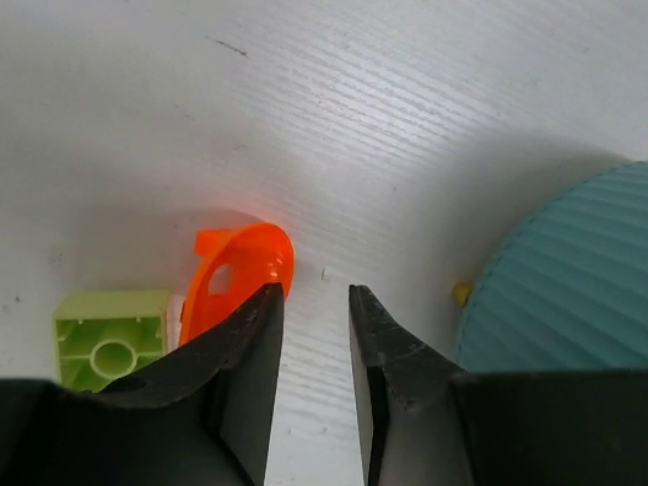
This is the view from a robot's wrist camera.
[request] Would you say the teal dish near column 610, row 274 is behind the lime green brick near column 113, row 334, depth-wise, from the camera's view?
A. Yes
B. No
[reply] B.
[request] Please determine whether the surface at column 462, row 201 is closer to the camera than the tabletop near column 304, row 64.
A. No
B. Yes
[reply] A.
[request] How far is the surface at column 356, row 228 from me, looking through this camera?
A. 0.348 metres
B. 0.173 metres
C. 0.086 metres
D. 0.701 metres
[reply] B.
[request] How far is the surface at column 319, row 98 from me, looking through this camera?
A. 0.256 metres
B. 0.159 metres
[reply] B.
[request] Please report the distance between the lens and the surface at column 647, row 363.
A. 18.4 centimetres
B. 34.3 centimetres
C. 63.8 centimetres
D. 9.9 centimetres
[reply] D.
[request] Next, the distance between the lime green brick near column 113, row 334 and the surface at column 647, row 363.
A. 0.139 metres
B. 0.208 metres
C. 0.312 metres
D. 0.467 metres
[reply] A.
